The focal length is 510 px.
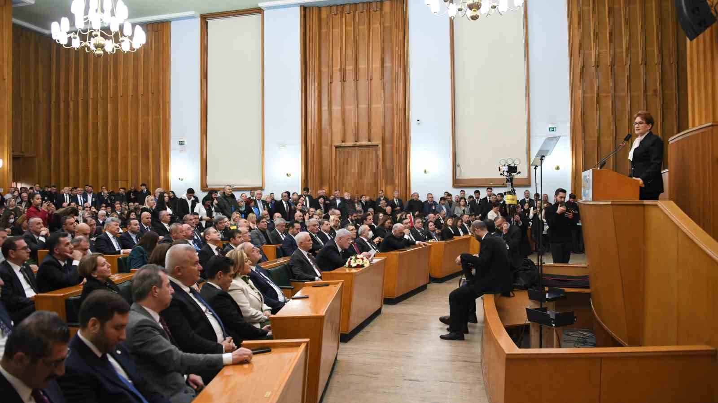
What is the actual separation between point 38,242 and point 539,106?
36.5 ft

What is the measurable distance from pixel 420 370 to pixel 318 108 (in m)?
10.8

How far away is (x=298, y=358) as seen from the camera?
8.40 ft

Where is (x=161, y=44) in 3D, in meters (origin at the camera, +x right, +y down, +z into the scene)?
(-5.87, -4.68, 15.23)

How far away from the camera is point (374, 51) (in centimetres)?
1393

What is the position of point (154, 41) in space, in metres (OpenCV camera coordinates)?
(-6.12, -4.77, 15.31)

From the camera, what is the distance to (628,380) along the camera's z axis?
282 centimetres

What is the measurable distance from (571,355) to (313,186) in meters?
11.7

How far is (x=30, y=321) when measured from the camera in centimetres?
163

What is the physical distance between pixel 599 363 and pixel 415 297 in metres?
4.78

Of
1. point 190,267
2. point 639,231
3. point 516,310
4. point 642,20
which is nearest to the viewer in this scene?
point 190,267

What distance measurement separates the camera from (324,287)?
175 inches

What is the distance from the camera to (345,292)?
5191 millimetres

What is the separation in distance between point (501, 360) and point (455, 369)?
1575 millimetres

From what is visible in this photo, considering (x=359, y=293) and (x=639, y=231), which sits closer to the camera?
(x=639, y=231)

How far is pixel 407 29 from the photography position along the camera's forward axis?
1362 cm

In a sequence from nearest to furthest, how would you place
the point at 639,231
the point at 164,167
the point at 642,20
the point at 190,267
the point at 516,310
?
1. the point at 190,267
2. the point at 639,231
3. the point at 516,310
4. the point at 642,20
5. the point at 164,167

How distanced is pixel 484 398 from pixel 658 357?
133cm

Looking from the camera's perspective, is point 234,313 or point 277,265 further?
point 277,265

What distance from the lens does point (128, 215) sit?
948 centimetres

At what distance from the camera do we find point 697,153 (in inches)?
145

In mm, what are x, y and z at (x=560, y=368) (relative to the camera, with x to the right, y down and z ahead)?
(1106, 914, 2807)
